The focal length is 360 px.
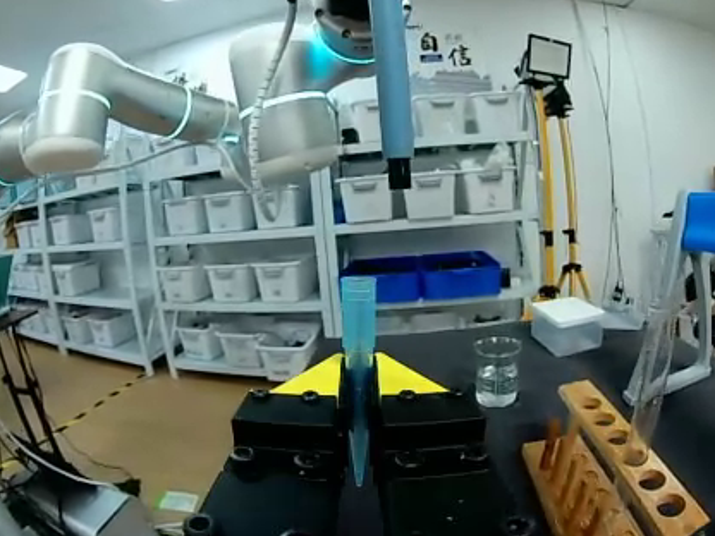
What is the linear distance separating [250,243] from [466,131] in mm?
1612

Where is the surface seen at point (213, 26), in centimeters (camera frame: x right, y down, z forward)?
(-118.4, -191.1, 228.5)

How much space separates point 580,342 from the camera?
0.535 m

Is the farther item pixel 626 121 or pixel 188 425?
pixel 626 121

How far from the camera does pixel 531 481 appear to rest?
0.935 feet

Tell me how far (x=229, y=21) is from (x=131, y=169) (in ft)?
4.565

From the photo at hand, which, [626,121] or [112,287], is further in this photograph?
[112,287]

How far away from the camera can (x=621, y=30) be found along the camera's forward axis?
6.214 feet

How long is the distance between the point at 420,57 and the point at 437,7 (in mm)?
459

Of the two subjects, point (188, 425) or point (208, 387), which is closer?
point (188, 425)

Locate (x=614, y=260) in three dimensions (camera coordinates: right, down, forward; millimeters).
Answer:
(1892, 0, 2194)

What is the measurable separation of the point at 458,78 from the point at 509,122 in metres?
0.718

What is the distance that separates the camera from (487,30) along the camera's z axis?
2071 millimetres

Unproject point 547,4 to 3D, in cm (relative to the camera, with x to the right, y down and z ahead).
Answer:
(148.5, -198.3, 195.4)

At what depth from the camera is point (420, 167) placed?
7.156 ft

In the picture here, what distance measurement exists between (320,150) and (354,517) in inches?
14.63

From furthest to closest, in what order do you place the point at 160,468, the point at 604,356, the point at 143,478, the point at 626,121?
the point at 626,121
the point at 160,468
the point at 143,478
the point at 604,356

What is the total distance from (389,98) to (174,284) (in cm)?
229.8

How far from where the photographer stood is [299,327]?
86.59 inches

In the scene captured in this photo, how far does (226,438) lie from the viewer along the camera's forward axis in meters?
1.552

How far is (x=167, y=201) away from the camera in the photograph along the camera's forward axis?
207.5 cm

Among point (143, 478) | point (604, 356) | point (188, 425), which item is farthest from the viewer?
point (188, 425)

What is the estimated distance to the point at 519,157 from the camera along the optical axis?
6.591 feet
